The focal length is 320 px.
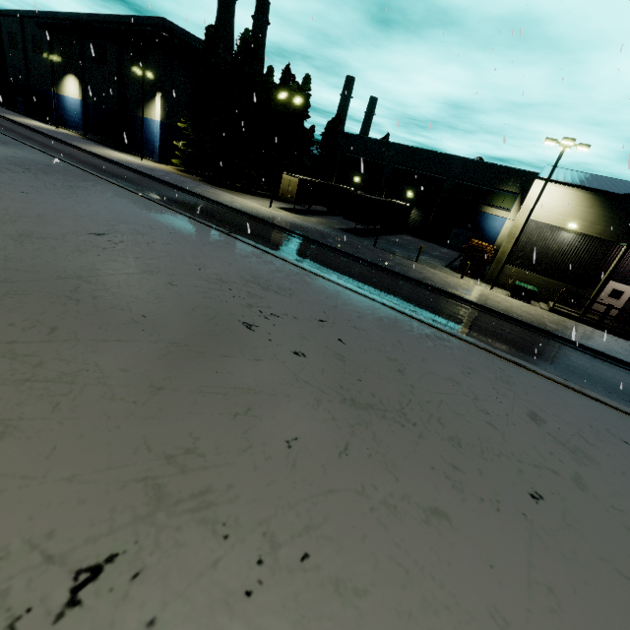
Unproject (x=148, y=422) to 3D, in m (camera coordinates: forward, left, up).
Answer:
(0.59, 0.32, -0.20)

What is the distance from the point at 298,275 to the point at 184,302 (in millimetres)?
681

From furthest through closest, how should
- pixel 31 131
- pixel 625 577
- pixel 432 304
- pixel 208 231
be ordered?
pixel 31 131 > pixel 432 304 > pixel 208 231 > pixel 625 577

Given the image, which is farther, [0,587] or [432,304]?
[432,304]

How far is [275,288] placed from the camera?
136 centimetres

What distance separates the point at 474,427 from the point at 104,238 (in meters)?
1.59

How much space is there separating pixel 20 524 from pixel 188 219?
195cm

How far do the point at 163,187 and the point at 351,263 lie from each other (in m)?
19.6

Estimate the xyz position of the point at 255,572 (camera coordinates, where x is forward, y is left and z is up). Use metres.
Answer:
(0.43, 0.08, -0.35)

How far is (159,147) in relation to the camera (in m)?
43.1

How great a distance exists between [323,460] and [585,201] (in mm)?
28433

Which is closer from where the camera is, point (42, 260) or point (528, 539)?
point (528, 539)

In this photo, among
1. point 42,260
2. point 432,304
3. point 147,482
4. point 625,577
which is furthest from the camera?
point 432,304

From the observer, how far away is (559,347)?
15.5 meters

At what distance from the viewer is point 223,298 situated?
1.15 m

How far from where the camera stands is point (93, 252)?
1.22 metres

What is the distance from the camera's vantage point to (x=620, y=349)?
16984mm

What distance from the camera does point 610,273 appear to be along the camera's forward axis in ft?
64.8

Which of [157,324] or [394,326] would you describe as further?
[394,326]

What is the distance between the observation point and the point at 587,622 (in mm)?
474

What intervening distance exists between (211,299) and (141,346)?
36 centimetres

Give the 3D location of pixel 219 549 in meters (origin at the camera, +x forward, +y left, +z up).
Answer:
(0.44, 0.13, -0.33)

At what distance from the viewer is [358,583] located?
445 millimetres
